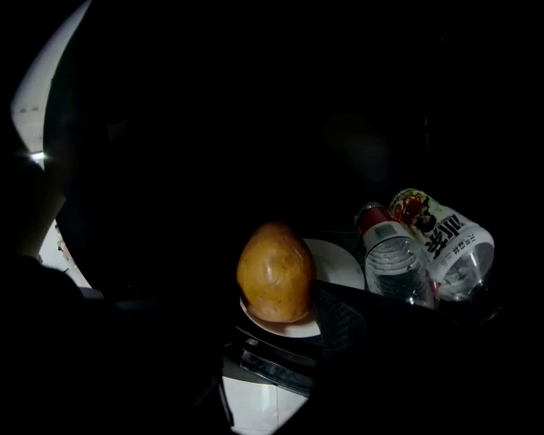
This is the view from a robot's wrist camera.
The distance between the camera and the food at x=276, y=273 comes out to 8.9 centimeters.
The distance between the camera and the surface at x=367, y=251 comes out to 12.6 centimeters.
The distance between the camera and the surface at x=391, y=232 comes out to 11.4 centimeters.
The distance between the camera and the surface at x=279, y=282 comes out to 8.5 centimeters.
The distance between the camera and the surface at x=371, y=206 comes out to 18.6 centimeters.
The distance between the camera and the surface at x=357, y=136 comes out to 18.9 centimeters.
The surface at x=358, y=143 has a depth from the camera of 19.3 centimeters.
